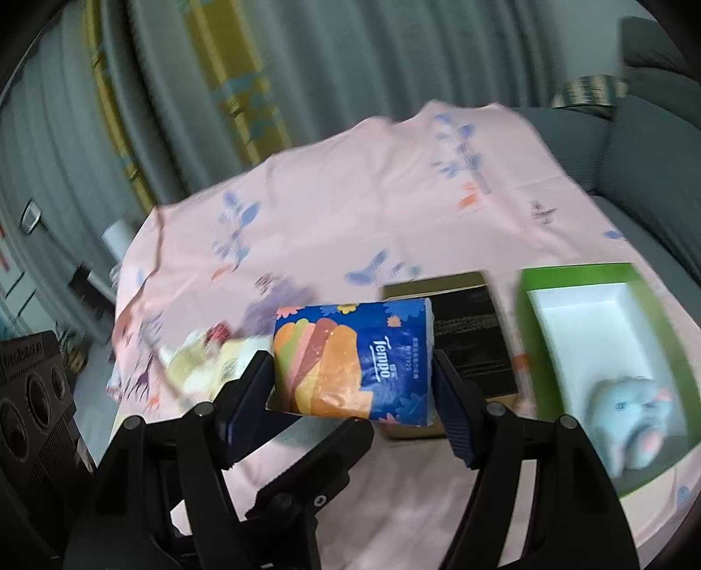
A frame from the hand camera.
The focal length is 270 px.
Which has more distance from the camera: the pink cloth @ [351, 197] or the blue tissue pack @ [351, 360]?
pink cloth

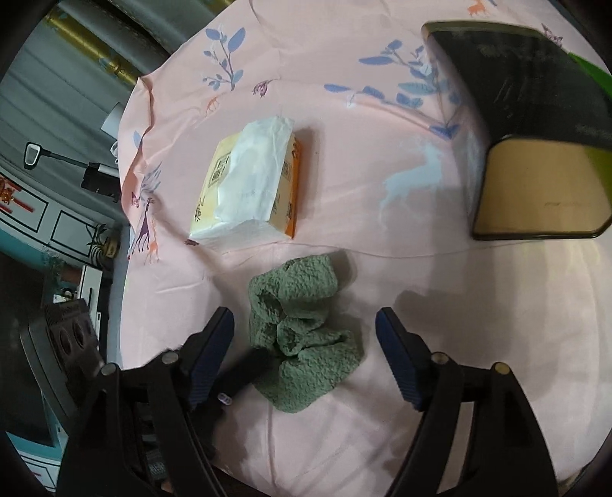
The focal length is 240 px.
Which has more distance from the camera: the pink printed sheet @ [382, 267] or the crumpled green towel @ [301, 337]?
pink printed sheet

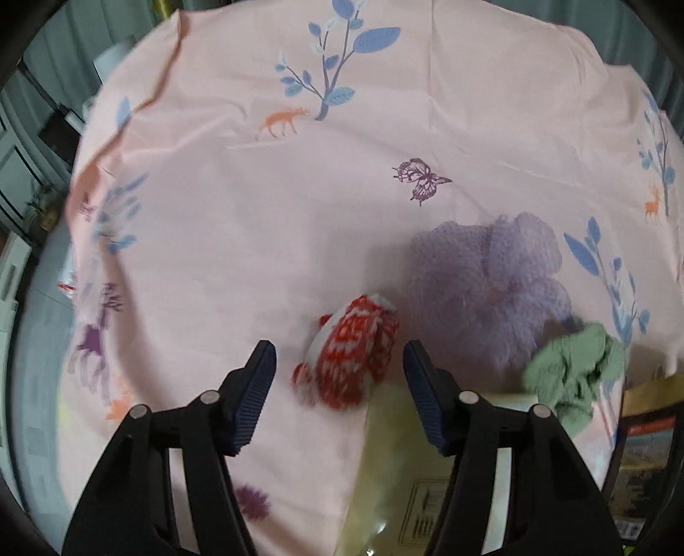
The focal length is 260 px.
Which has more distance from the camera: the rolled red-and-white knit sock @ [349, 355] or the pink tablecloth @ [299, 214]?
pink tablecloth

